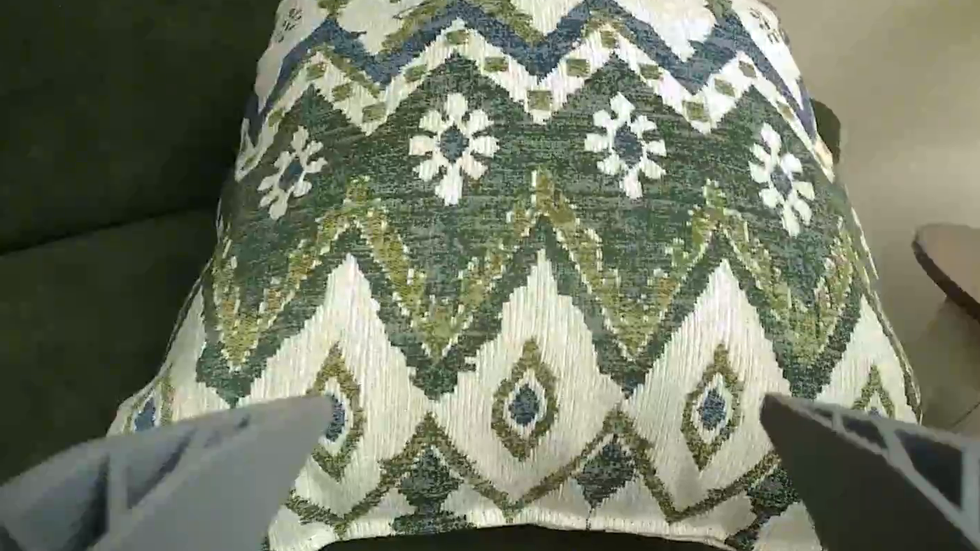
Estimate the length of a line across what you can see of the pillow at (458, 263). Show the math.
Actual span ~ 33.7 cm
Edge pixels: (206, 264), (872, 262)
Span in pixels = sqrt((872 - 206)**2 + (264 - 262)**2) = 666 px
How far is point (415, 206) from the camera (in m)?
0.302
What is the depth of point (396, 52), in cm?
36.4
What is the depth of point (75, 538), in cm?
7.1
